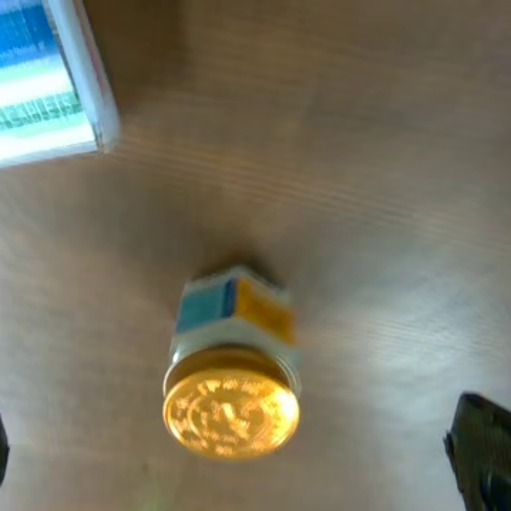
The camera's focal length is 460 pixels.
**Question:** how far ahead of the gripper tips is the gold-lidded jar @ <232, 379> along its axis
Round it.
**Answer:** Still 3 cm.

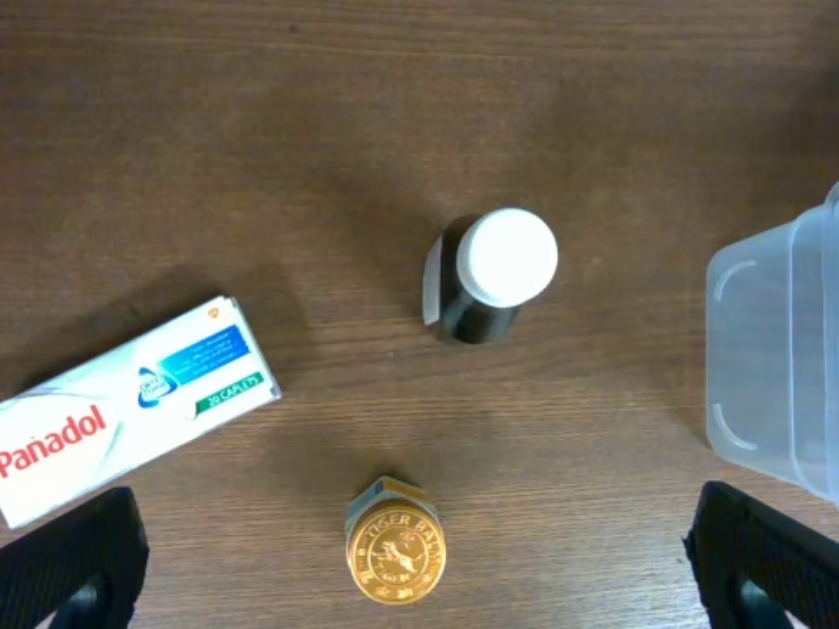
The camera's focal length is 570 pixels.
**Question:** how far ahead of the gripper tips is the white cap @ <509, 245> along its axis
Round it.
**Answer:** Still 10 cm.

